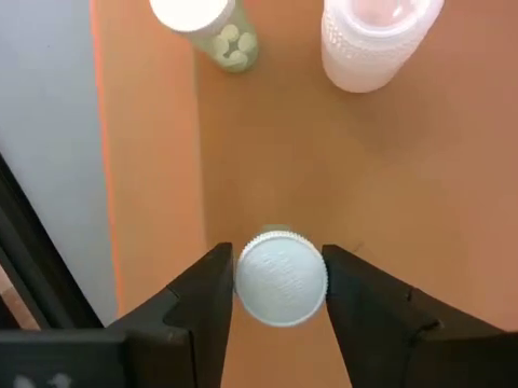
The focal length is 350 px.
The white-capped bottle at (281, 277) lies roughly 0.016 metres from the fingertips.
